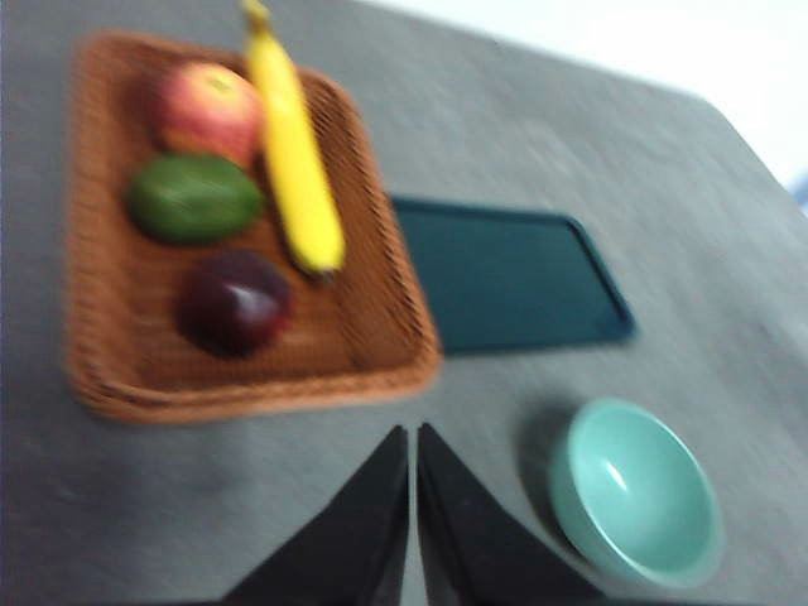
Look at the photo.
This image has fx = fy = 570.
Is the width of the green fruit at (193, 197) above 79 millimetres?
no
I want to know how far the green fruit at (193, 197) is from the plum at (236, 304).
83 millimetres
